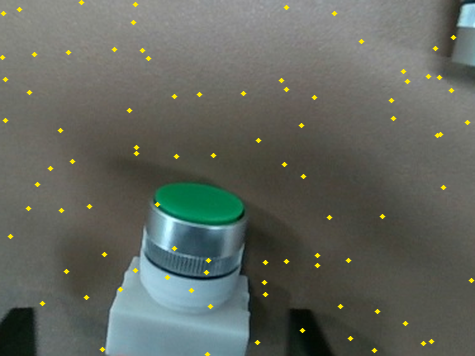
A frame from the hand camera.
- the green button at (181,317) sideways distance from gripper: 0.7 centimetres right
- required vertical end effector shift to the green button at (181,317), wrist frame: 1.8 centimetres up
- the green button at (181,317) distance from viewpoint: 13.0 centimetres
